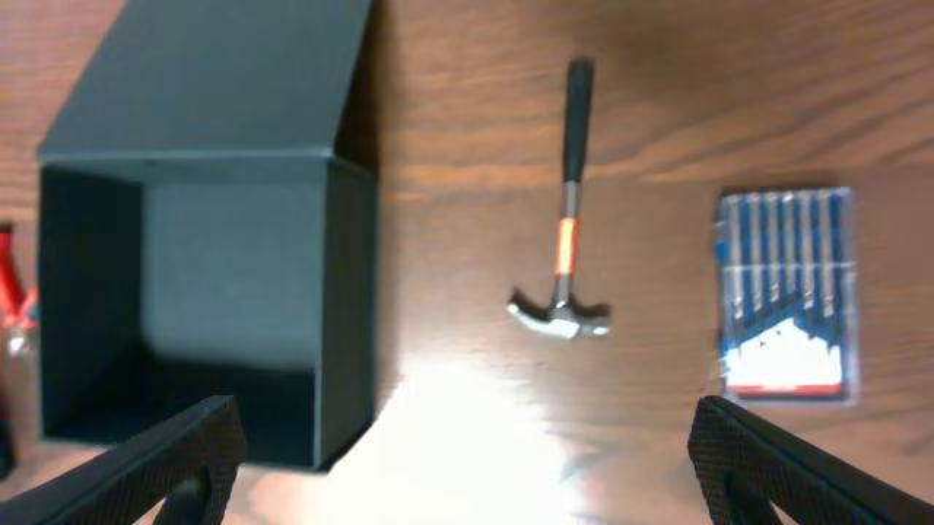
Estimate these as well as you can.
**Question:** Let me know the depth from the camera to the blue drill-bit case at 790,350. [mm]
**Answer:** 293 mm.

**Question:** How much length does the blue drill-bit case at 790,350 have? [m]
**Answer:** 0.131 m.

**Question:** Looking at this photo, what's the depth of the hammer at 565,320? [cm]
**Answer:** 31.8 cm.

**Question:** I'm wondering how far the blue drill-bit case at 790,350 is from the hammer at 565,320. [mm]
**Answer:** 139 mm.

